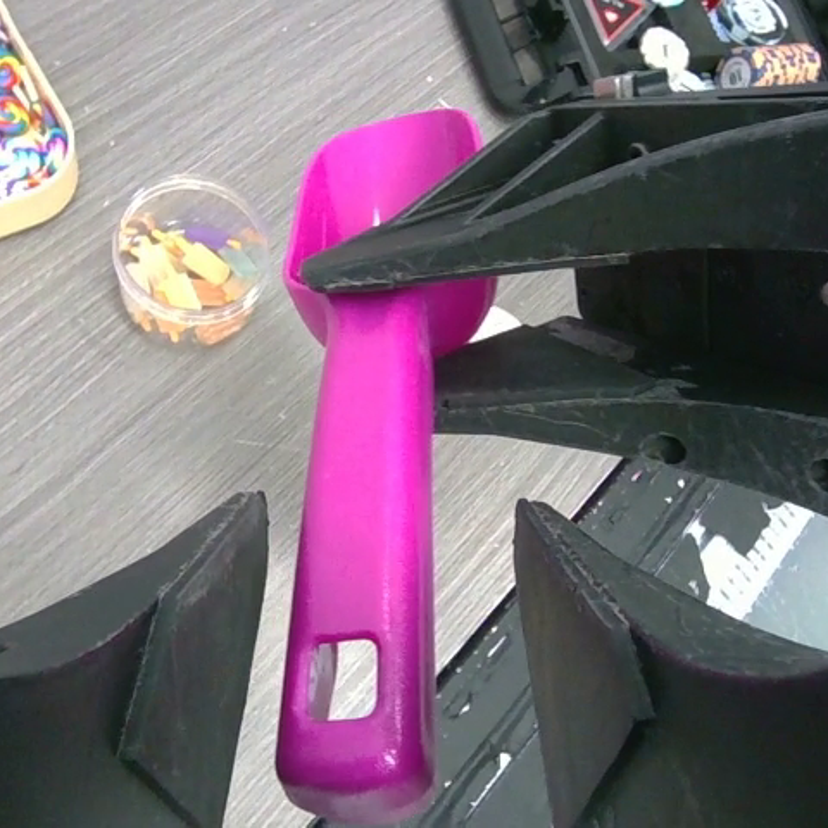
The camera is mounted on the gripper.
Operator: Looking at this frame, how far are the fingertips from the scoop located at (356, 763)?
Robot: Around 2.1 inches
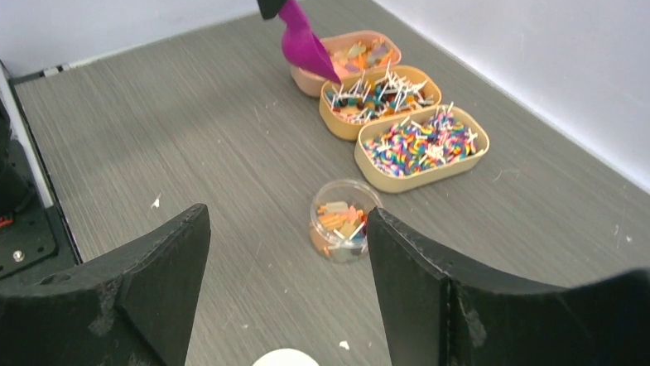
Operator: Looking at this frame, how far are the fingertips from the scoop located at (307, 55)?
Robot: Around 12.3 inches
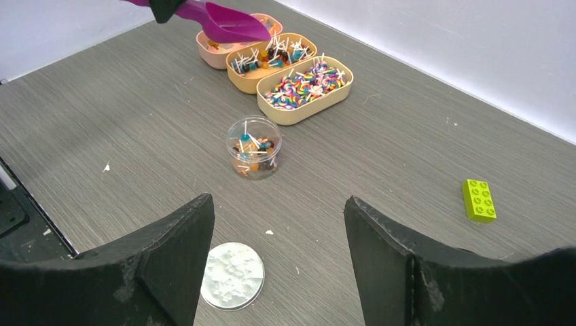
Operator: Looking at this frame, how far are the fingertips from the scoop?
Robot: Around 15.0 inches
